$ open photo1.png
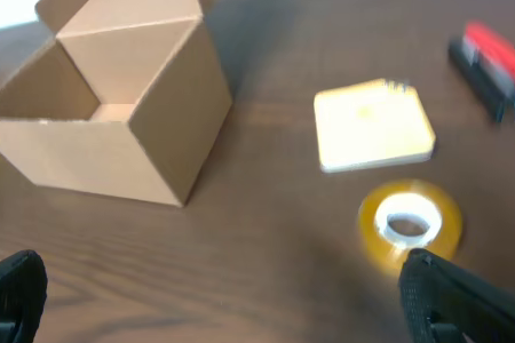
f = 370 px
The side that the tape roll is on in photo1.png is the right.
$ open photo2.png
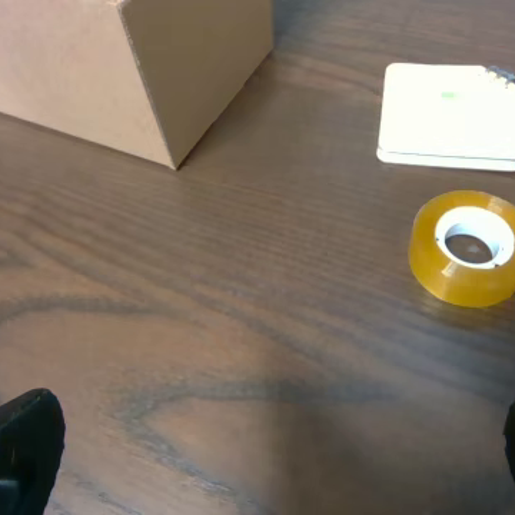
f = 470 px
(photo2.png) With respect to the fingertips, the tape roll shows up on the right side of the frame.
